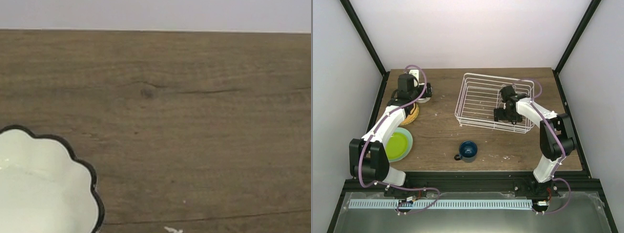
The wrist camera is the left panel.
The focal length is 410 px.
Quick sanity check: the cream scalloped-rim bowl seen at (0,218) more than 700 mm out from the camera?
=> No.
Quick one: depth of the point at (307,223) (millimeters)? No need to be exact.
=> 359 mm.
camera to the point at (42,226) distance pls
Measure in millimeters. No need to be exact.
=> 303 mm.
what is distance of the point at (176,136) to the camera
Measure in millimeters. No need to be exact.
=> 390 mm.
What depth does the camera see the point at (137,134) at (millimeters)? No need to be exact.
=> 383 mm.
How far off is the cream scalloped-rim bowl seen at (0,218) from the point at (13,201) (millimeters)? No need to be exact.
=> 17 mm.
